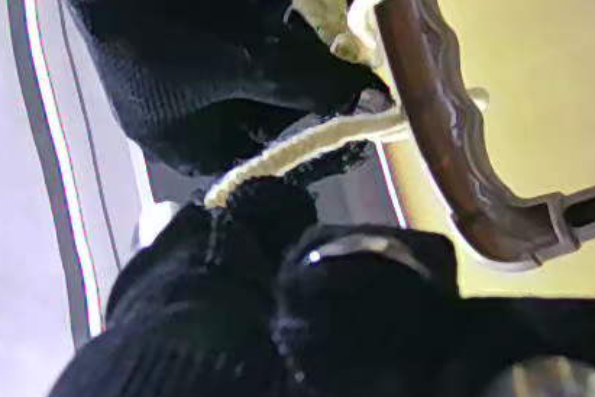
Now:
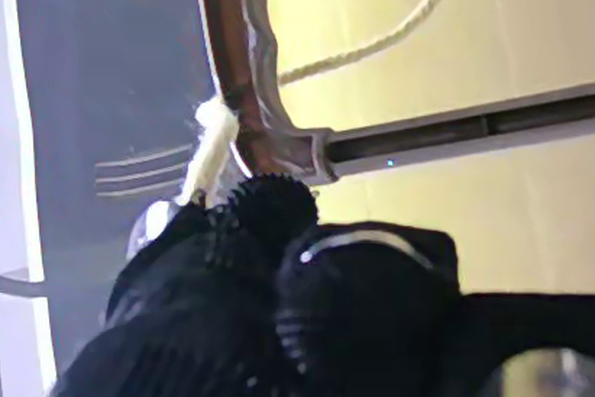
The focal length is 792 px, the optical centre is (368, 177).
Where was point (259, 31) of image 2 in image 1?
[459, 102]
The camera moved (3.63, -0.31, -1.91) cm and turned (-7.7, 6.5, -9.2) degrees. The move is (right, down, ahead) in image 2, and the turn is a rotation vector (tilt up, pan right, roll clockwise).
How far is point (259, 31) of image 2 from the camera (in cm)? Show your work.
Same point in image 1: (459, 102)
Lens distortion: small
Corrected for the turn = (459, 102) rotated by (7.7, -6.5, 9.2) degrees = (390, 3)
Disparity in x = 390 - 259 = 131 px
Pixels from centre = 390 - 368 = 22 px
Depth = (focal length · move right - pixels from centre · move ahead) / disparity = (792 · 3.63 - 22 · (-1.91)) / 131 = (2874.96 - (-42.02)) / 131 = 2916.98 / 131 = 22.3 cm
